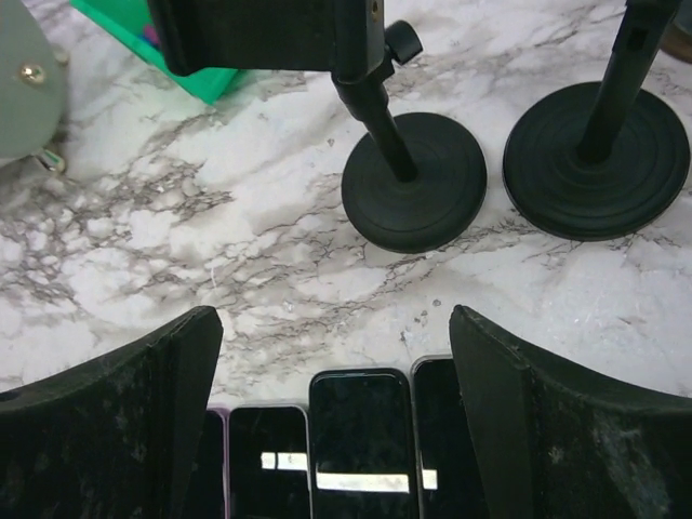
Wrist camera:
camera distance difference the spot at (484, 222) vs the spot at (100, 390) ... 9.1 inches.
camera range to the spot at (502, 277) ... 11.7 inches.
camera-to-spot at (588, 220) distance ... 10.8 inches.
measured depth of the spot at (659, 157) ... 10.4 inches.
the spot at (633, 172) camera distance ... 10.5 inches.
